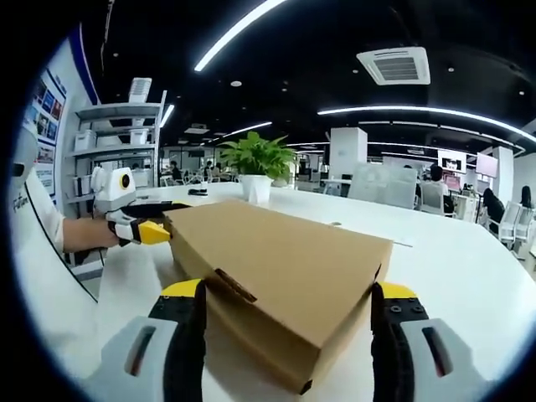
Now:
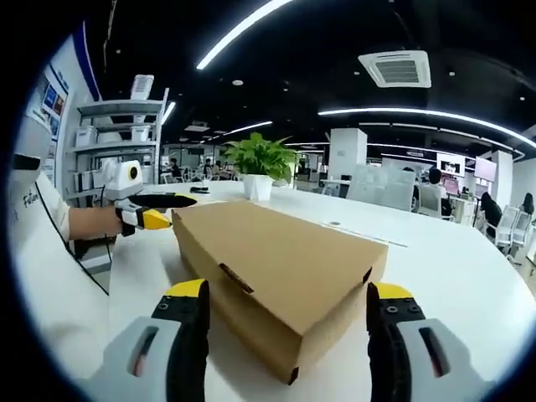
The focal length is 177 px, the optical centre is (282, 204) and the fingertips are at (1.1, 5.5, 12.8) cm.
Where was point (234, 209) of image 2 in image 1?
[231, 210]
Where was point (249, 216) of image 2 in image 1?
[247, 217]
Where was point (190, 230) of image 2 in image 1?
[183, 233]
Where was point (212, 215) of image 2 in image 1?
[209, 217]
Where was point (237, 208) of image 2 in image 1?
[235, 209]
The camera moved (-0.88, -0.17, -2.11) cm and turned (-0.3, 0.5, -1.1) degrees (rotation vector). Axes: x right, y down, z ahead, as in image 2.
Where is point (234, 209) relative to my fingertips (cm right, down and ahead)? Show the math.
Same point in image 1: (231, 210)
Lens distortion: small
Without the rotation = (231, 210) rotated by (0.3, -0.5, 1.1) degrees = (229, 208)
Disparity in x = 229 - 234 = -5 px, too small to triangulate
Estimated depth ≈ 24.5 cm
Right of the camera ≈ -6.9 cm
Down from the camera ≈ 0.8 cm
From the fingertips = (right, down, depth) - fingertips = (-6.9, 0.8, 24.5) - (1.1, 5.5, 12.8) = (-8.0, -4.7, 11.7) cm
Between the fingers? no
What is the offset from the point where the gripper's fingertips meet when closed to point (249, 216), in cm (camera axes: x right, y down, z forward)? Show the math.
Same point in image 1: (247, 217)
Lens distortion: small
Without the rotation = (247, 217) rotated by (0.3, -0.5, 1.1) degrees = (245, 215)
Disparity in x = 245 - 249 = -4 px, too small to triangulate
Estimated depth ≈ 21.8 cm
Right of the camera = (x - centre x) × depth / focal length = (249 - 282) × 21.8 / 177 = -4.1 cm
Down from the camera = (y - centre y) × depth / focal length = (216 - 204) × 21.8 / 177 = 1.5 cm
From the fingertips = (right, down, depth) - fingertips = (-4.1, 1.5, 21.8) - (1.1, 5.5, 12.8) = (-5.2, -4.0, 9.0) cm
Between the fingers? no
